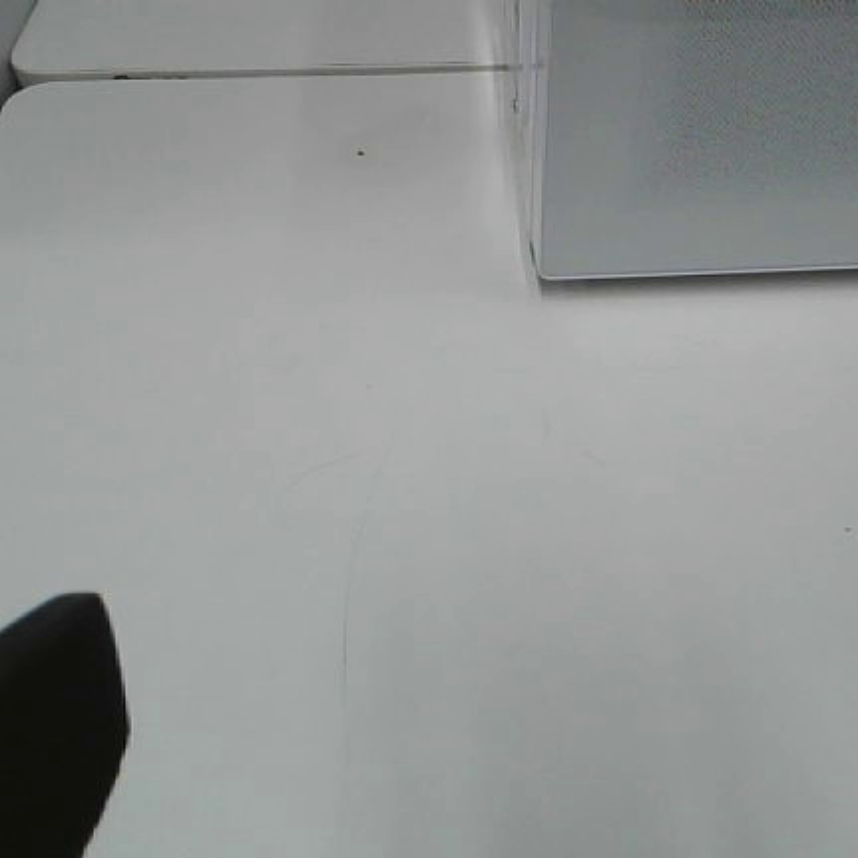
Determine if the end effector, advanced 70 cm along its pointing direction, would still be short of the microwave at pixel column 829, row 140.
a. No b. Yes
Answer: a
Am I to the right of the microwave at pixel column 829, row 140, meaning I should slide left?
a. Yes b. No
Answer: b
